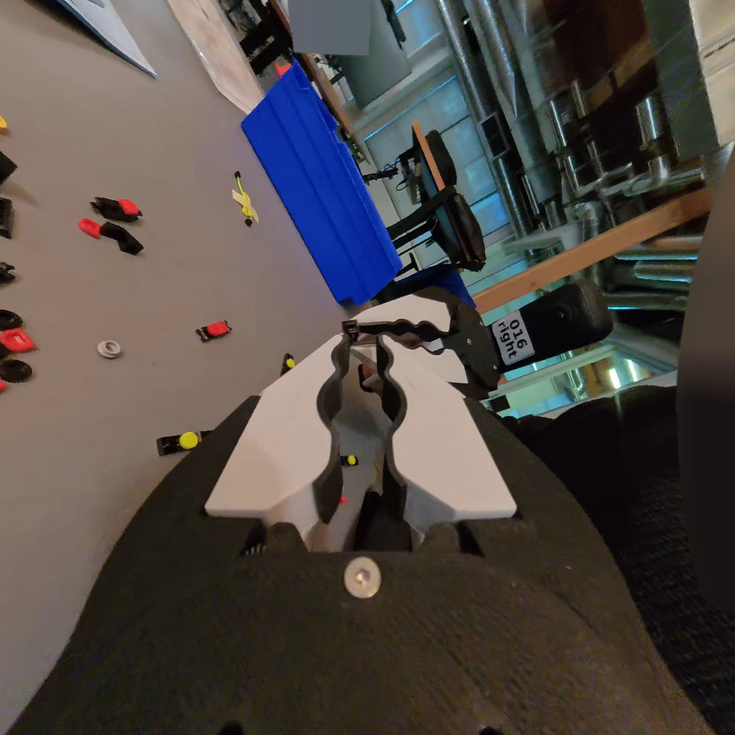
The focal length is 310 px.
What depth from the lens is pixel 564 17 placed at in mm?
3337

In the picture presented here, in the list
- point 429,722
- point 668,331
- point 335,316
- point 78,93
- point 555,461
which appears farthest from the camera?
point 668,331

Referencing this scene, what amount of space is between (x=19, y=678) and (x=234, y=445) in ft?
0.290

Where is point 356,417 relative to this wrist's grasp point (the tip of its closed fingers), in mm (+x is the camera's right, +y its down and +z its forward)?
(-12, 73, 209)

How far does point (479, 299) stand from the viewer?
2829 millimetres

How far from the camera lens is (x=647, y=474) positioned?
0.212 meters

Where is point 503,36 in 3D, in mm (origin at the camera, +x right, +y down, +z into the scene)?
(1733, -4202, 3915)

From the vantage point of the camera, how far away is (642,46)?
2634mm

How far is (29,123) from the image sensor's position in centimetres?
15.0

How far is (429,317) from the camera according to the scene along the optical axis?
0.211 meters

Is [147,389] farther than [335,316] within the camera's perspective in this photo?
No

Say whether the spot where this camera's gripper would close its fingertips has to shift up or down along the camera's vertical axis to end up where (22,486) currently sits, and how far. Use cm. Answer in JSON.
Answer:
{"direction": "down", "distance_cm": 5.2}

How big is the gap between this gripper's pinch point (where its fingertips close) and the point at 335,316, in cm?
29.7

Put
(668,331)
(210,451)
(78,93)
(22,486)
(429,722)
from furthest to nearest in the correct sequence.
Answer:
1. (668,331)
2. (78,93)
3. (22,486)
4. (210,451)
5. (429,722)

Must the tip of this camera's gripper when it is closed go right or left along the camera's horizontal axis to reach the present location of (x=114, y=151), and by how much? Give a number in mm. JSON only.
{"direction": "left", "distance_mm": 158}

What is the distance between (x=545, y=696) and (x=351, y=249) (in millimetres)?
452

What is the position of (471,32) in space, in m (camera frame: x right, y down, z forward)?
(1.672, -5.367, 4.944)

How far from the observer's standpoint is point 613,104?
311.6 centimetres

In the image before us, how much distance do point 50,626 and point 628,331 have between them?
4491mm

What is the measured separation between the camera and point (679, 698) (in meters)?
0.042

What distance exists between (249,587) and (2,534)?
0.326 ft

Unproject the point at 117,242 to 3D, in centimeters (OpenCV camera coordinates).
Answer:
(-13.5, -6.7, 16.7)

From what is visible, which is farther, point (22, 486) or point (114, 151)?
point (114, 151)

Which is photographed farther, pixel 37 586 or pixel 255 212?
pixel 255 212

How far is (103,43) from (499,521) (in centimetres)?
38.3

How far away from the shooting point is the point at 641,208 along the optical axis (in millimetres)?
3049

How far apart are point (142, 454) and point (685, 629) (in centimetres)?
27.0
